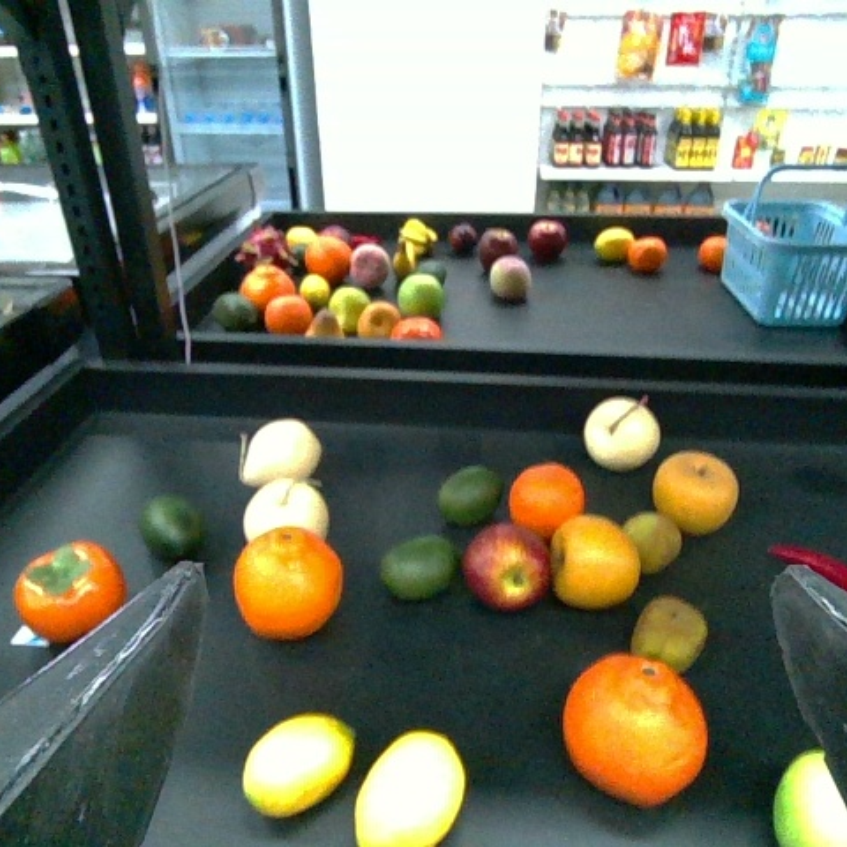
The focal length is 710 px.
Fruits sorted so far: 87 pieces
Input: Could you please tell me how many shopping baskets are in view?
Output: Just one
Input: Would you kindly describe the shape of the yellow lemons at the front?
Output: They are oval, with slightly tapered ends.
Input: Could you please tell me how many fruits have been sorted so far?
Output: So far, 87 pieces of fruit have been sorted.
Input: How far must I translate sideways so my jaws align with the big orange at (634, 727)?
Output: About 132 millimetres to the right, I think.
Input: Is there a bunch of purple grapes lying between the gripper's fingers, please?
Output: No, there isn't
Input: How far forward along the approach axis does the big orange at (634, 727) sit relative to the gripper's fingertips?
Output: Around 235 millimetres to go.
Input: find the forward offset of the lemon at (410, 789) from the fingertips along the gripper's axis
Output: It's 204 millimetres.
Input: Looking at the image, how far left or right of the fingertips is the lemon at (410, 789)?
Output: Looks like 20 millimetres to the left.
